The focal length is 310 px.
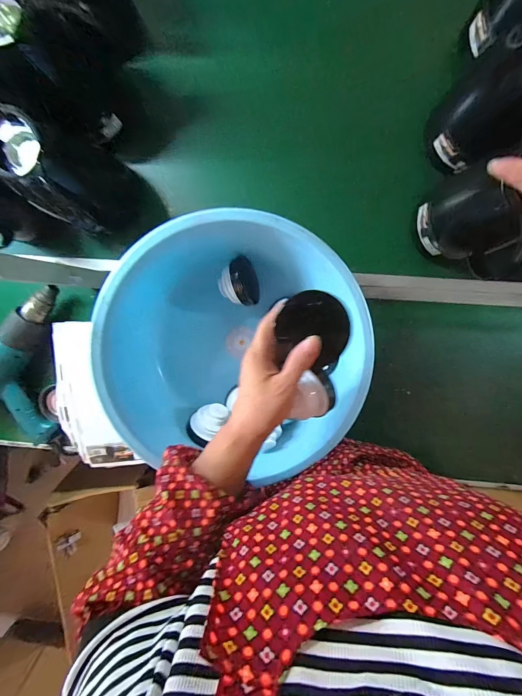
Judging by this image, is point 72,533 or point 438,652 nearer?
point 438,652

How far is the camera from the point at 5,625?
1.76 meters

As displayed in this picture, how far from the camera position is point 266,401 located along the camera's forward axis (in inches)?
11.89

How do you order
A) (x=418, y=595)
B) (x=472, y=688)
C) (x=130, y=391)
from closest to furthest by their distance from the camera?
1. (x=472, y=688)
2. (x=418, y=595)
3. (x=130, y=391)

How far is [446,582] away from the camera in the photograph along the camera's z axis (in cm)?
19.8

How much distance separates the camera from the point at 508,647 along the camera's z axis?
161 mm

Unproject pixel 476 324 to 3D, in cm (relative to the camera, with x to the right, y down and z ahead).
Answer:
(39.2, -4.2, 55.7)

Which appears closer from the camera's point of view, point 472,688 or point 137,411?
point 472,688

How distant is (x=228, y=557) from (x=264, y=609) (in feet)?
0.19

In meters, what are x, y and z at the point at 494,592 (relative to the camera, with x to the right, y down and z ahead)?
(0.146, 0.152, 0.186)

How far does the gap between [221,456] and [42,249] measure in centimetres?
52.0

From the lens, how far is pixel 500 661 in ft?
0.52

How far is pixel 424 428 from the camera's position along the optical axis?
56.5 centimetres

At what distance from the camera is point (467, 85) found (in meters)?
0.43

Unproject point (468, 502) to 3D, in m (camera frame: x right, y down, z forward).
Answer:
(0.175, 0.130, 0.254)

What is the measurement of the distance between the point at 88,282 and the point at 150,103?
30.8cm

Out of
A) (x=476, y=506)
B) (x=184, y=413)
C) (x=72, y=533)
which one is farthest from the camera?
(x=72, y=533)

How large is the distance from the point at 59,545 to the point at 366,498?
47.05 inches

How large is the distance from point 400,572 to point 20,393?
665mm

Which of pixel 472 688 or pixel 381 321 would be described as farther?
pixel 381 321

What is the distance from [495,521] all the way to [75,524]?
1261 mm

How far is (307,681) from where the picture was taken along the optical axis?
0.556 ft

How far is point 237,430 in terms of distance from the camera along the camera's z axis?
1.017ft
